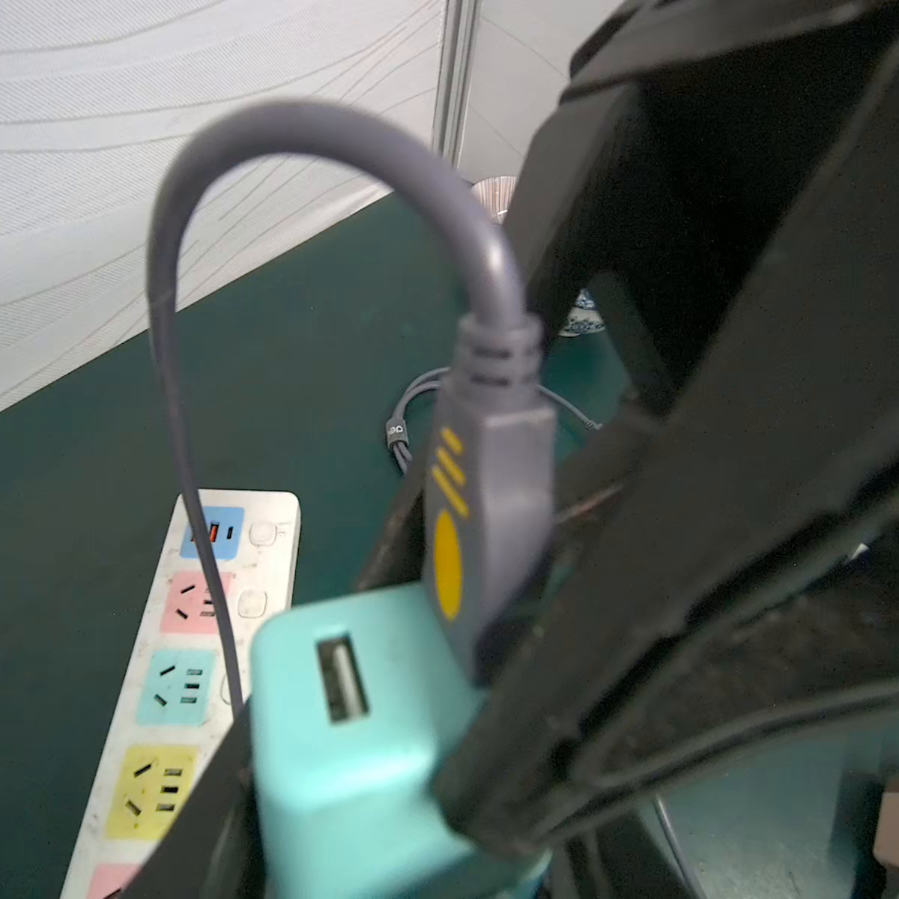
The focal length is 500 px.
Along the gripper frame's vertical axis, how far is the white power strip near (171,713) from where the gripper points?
down 0.141 metres
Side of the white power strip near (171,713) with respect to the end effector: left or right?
left
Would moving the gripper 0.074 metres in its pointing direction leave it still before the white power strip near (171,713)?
yes
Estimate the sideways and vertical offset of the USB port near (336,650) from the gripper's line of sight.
left 0.006 metres / up 0.030 metres
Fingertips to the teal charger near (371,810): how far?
roughly 0.036 metres
